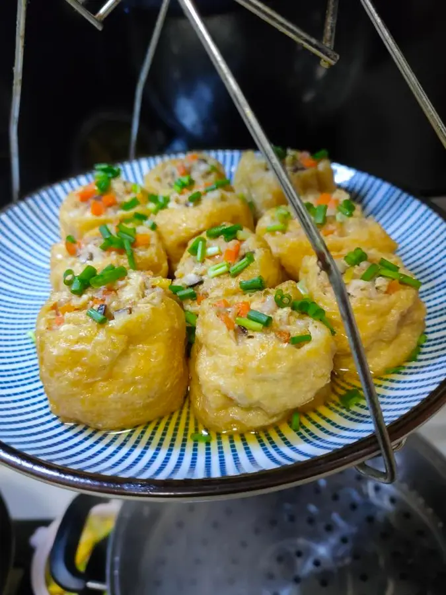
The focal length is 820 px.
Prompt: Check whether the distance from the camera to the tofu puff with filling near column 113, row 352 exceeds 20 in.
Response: No

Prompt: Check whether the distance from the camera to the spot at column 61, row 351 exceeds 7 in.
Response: Yes

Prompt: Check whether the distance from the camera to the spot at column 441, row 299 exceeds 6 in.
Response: Yes

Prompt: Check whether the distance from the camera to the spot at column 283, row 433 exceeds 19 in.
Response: No

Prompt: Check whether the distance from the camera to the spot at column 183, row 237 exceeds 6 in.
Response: Yes

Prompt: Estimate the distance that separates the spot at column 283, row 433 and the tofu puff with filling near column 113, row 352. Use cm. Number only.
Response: 6.0

